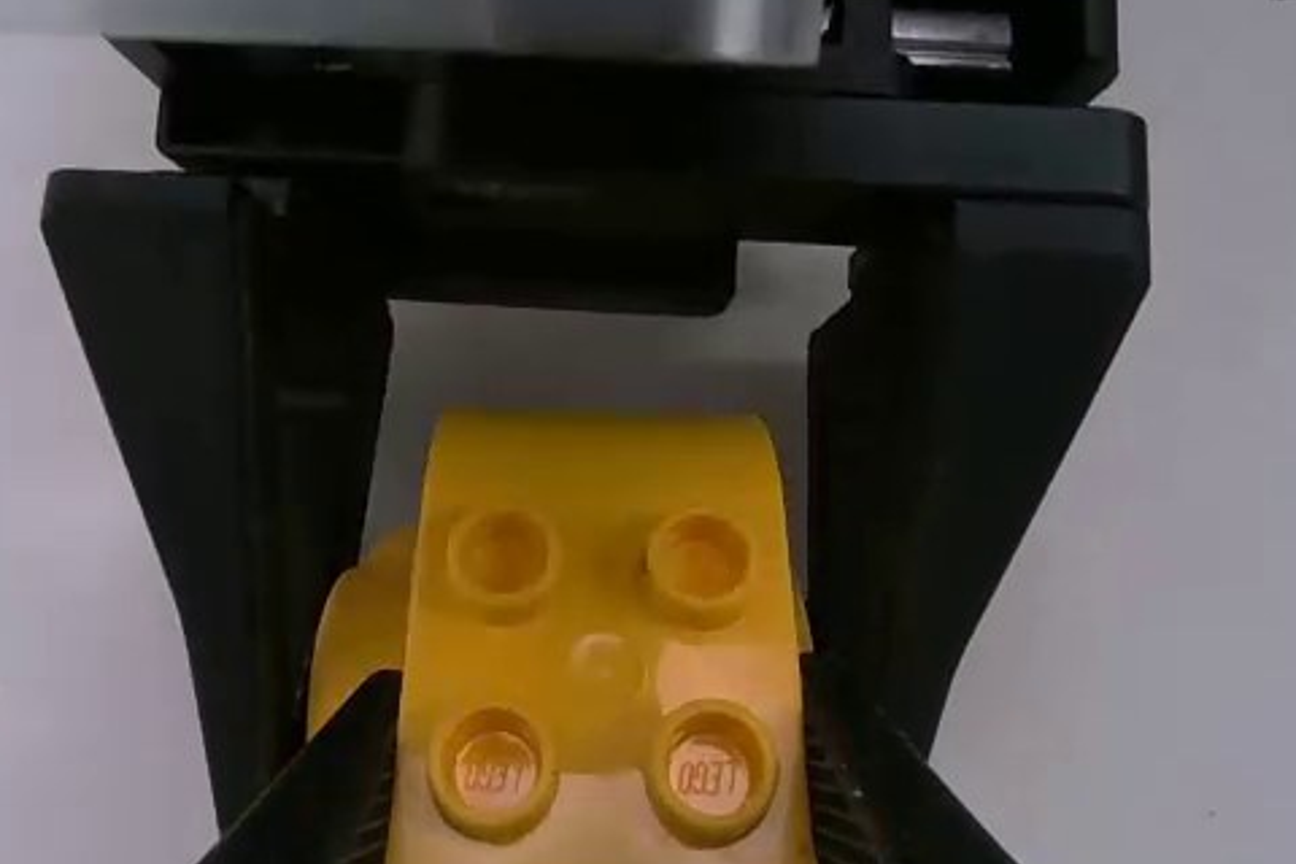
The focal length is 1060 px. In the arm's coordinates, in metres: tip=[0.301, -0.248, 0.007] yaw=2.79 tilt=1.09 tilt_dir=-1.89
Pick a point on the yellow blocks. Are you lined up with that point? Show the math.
Yellow blocks: at (603, 684)
Spot straight below the gripper: (601, 724)
Error right in the image ≈ 0.001 m
Error up in the image ≈ -0.001 m
Image right, in the arm's axes = (cos(yaw), sin(yaw)) = (cos(2.79), sin(2.79)) = (-0.939, 0.344)
Image up, in the arm's axes = (-sin(yaw), cos(yaw)) = (-0.344, -0.939)
Move = error right · image right + error up · image up = 0.001 · (-0.939, 0.344) + (-0.001) · (-0.344, -0.939) = (-0.001, 0.001) m
Target = tip + move = (0.301, -0.248) + (-0.001, 0.001) = (0.300, -0.247) m
Length of the move = √((-0.001)² + 0.001²) = 0.001 m
Lined up (within 0.02 m)? 0.001 < 0.02, so yes
